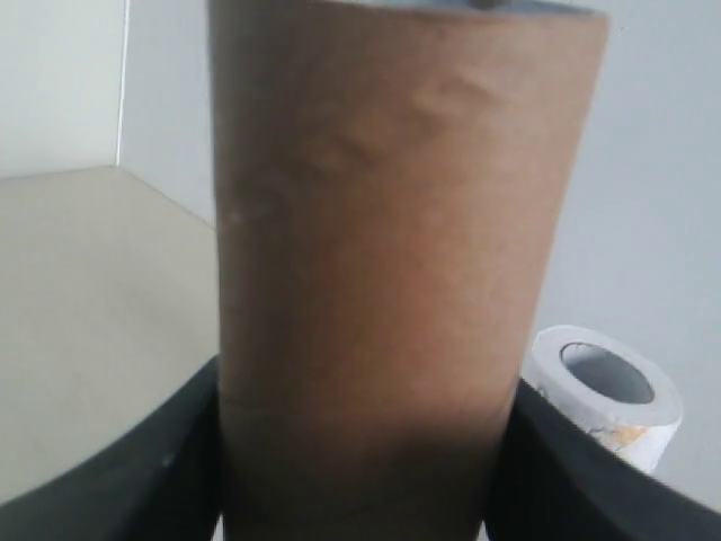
Input: Would you say point [198, 498] sits under 1.5 inches away from the camera? True or false?
Output: False.
Input: Would you say point [673, 277] sits under 30 inches away from the camera? True or false?
Output: True.
Input: Would you say point [188, 100] sits under 80 inches away from the camera? True or false?
Output: True.
Input: Would you say point [533, 463] sits under 5 inches away from the camera? True or false?
Output: True.
Input: Would you say point [706, 72] sits under 35 inches away from the camera? True or false?
Output: True.
Input: Would you say point [56, 49] sits under 60 inches away from the camera? True or false?
Output: True.
Input: Camera-to-point [178, 159] range (inches)?
Output: Maybe 34.5 inches.
